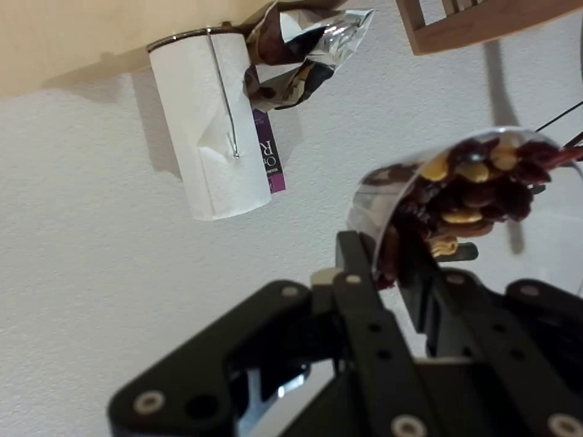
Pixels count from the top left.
The camera sees the point at (103, 54) at a depth of 67.9 centimetres.
The distance between the lens and the point at (204, 261) is 98.6 centimetres.
By my estimate, the point at (316, 181) is 100.7 centimetres from the camera.
